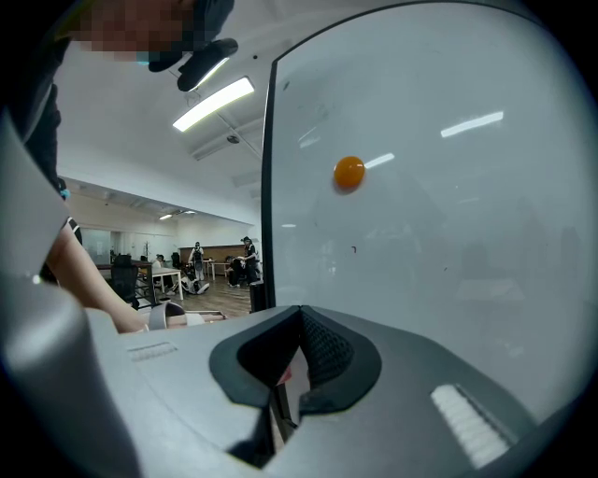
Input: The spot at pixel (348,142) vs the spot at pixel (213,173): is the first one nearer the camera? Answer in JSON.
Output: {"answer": true}
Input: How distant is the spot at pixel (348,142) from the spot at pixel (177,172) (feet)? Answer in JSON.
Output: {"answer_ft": 12.2}
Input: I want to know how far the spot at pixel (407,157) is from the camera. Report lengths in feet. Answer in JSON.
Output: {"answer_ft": 0.3}
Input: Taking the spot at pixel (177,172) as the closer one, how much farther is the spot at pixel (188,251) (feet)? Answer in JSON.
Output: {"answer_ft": 7.8}
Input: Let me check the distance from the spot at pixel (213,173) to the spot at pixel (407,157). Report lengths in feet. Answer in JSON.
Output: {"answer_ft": 14.1}
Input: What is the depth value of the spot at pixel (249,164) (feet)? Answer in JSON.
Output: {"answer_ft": 10.9}
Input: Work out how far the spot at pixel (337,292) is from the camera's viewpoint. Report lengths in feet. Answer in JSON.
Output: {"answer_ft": 0.5}
